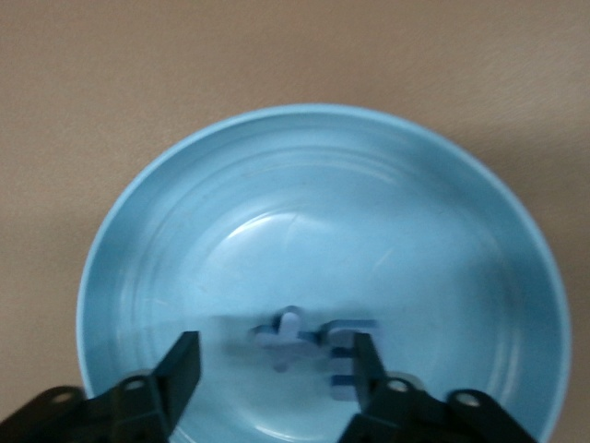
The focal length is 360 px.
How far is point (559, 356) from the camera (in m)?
0.14
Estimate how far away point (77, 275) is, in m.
0.18
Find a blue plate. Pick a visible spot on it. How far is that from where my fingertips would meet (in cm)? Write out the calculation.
Where the fingertips would meet: at (275, 360), depth ≈ 16.4 cm
Blue plate: at (323, 111), depth ≈ 12.9 cm
Ahead = object depth - fingertip depth = 12.9 - 16.4 = -3.5 cm
Right of the fingertips ≈ 1.9 cm
Down from the fingertips ≈ -10.3 cm
Distance = √(ahead² + right² + down²) = √((-3.5)² + 1.9² + (-10.3)²) = 11.0 cm
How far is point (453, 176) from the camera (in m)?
0.14
